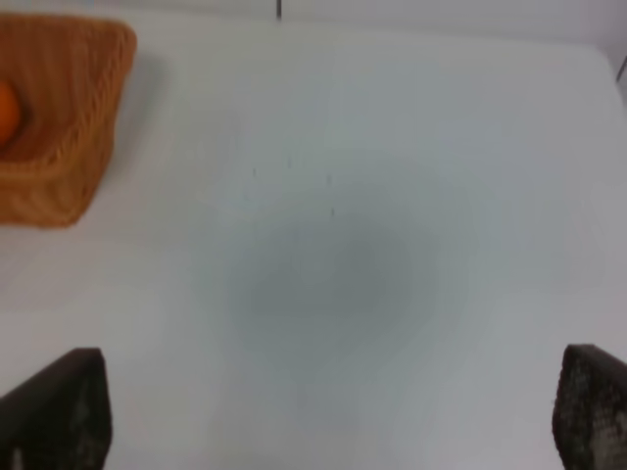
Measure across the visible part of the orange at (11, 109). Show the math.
Physical size ≈ 5.1 cm
Edge pixels: (11, 83), (11, 139)
Size in pixels = 139 - 83 = 56 px
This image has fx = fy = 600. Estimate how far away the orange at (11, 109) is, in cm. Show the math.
Depth = focal length · physical size / size in pixels = 600 · 5.1 / 56 = 54.6 cm
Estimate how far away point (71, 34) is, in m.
0.512
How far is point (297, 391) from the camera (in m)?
0.402
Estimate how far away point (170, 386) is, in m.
0.402
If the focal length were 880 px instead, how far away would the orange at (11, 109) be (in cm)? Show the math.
Depth = focal length · physical size / size in pixels = 880 · 5.1 / 56 = 80.1 cm
